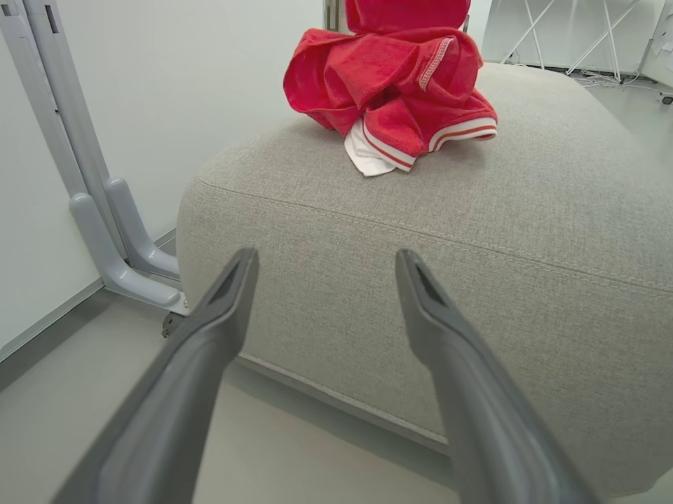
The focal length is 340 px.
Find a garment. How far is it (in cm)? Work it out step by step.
Position in the image: (380, 81)
Edges: (291, 106), (481, 60)
Apparent span = sqrt((481 - 291)^2 + (106 - 60)^2) = 195 px
Real span: about 19.4 cm
Distance = focal length * real span / apparent span = 340 * 19.4 / 195 = 33.8 cm
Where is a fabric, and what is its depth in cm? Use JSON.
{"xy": [592, 281], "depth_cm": 24.2}
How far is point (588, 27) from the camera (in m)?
2.626
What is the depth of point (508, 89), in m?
0.566
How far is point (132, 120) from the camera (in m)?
0.600
